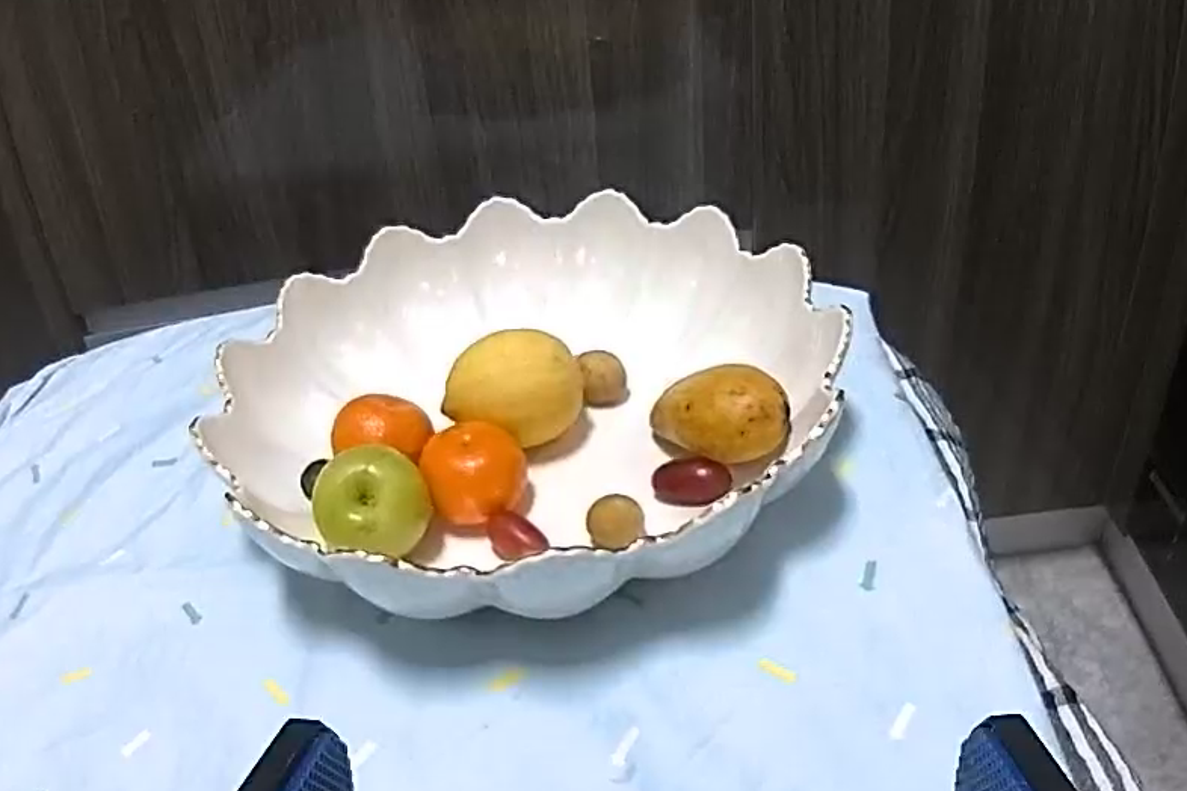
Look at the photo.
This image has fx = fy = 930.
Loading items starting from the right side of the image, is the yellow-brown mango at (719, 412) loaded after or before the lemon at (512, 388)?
before
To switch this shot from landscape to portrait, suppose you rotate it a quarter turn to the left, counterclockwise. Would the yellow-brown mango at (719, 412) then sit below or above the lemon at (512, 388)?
above
